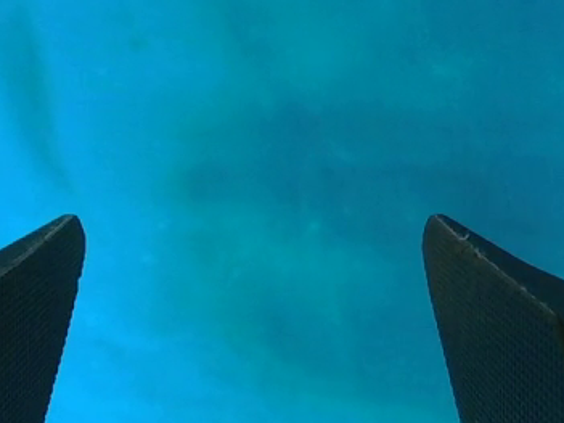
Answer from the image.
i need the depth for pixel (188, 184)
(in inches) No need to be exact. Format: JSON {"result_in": 8}
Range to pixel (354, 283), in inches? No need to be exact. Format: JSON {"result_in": 8}
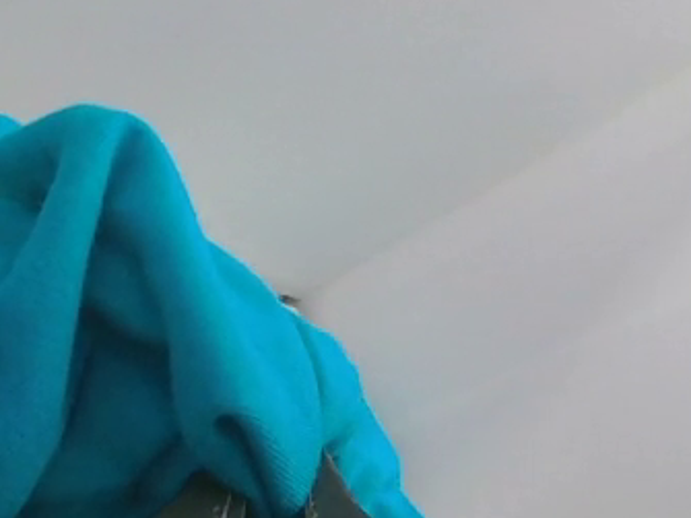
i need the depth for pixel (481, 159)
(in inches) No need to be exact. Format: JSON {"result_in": 41}
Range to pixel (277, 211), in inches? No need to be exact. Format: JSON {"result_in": 40}
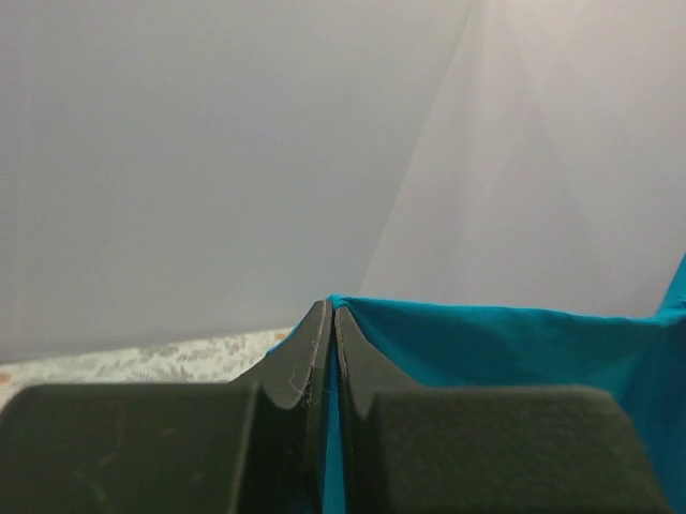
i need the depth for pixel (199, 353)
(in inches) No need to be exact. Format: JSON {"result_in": 36}
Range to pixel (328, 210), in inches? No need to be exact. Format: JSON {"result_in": 41}
